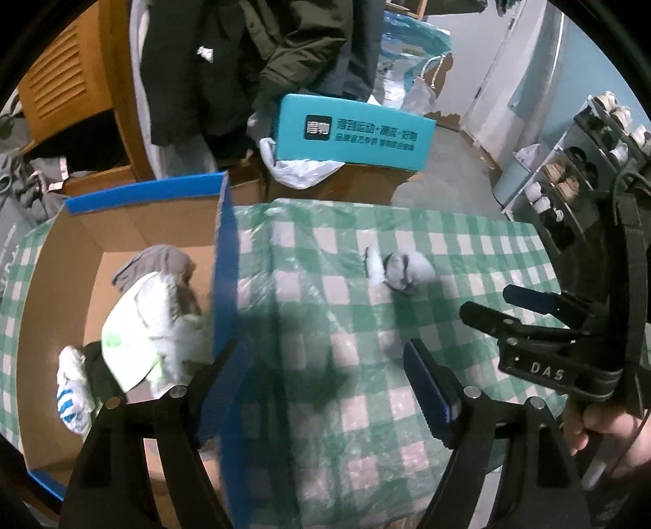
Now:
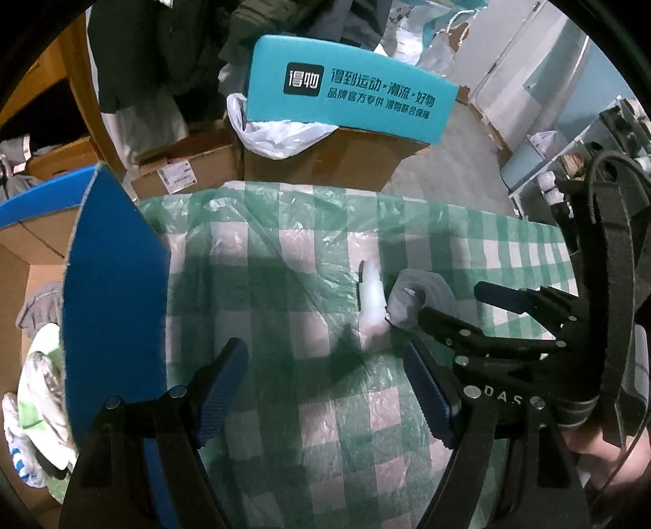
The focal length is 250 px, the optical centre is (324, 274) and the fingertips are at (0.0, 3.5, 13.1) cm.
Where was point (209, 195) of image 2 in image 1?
[266, 206]
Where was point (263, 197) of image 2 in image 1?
[301, 208]
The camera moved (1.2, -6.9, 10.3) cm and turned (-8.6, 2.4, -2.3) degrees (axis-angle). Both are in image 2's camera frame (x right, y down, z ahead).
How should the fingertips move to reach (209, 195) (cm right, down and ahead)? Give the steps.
In image 1: (266, 206)
Lens distortion: too large to triangulate
Depth ≈ 18.2 cm
Right of the camera ≈ -9.4 cm
Down from the camera ≈ -6.5 cm
Offset = (right, down, depth) - fingertips = (-9.4, -6.5, 18.2) - (0.0, 3.5, 13.1) = (-9.4, -10.0, 5.1) cm
Between the fingers? no
